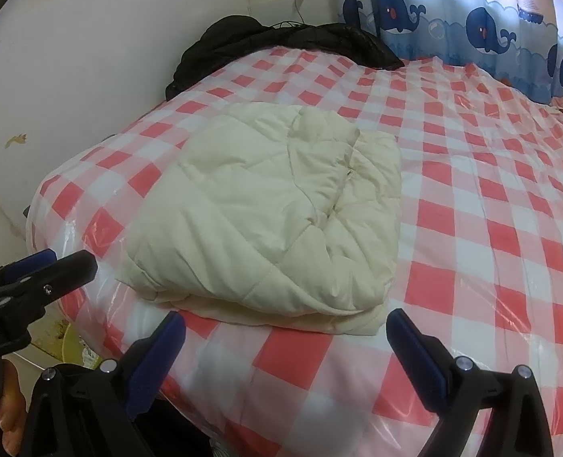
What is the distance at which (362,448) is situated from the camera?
0.421 ft

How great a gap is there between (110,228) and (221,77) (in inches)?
21.49

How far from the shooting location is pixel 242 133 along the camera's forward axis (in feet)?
0.85

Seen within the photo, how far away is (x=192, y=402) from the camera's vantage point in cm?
17.9

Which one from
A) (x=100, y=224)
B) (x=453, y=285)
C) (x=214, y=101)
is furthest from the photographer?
(x=214, y=101)

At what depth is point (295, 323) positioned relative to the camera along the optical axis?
0.678 feet

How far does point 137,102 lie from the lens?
594 millimetres

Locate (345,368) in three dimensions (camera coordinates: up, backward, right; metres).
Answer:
(-0.118, -0.179, 0.054)

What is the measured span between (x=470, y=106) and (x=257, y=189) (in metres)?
0.72

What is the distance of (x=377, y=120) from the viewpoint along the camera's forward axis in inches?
20.17

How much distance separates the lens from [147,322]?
233 millimetres

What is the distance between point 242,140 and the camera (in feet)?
0.82

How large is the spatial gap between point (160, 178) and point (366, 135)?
0.28 m

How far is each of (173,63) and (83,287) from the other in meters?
0.76

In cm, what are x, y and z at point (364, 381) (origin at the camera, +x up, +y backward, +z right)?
(-12.6, -16.7, 6.8)

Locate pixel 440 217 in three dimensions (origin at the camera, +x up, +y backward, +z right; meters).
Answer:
(0.018, -0.279, 0.211)

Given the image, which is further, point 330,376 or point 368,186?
point 368,186

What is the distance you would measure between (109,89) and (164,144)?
396 mm

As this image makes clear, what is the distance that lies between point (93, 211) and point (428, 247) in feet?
1.50

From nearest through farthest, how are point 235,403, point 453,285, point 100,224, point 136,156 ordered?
1. point 235,403
2. point 453,285
3. point 100,224
4. point 136,156

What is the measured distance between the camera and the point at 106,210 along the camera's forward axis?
0.30 meters

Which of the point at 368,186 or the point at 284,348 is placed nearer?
the point at 284,348

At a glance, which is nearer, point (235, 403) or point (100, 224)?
point (235, 403)
